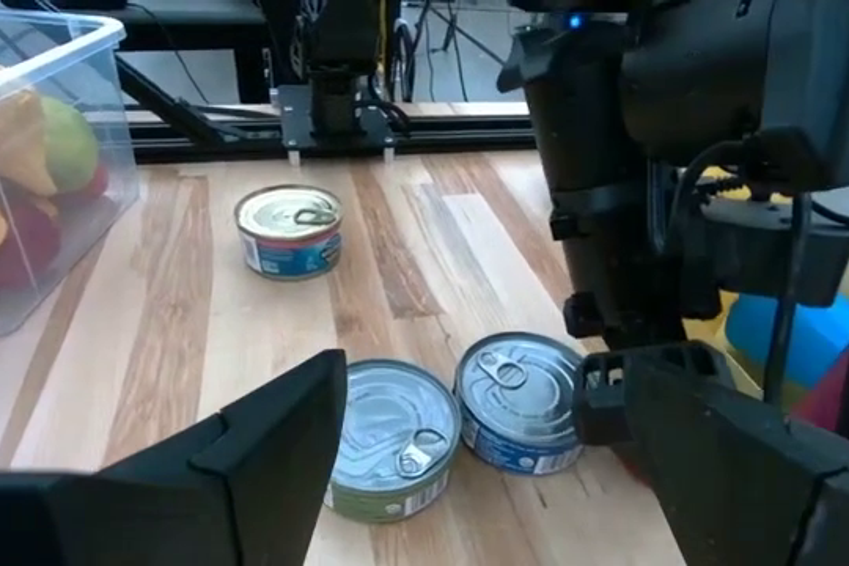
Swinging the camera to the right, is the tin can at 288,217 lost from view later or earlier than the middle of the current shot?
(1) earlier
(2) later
1
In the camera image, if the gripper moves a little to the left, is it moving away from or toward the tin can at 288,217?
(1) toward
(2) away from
1
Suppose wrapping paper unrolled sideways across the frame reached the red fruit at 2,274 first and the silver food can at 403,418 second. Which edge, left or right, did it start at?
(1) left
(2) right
1
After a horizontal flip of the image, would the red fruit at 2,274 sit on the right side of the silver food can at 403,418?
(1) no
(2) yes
2
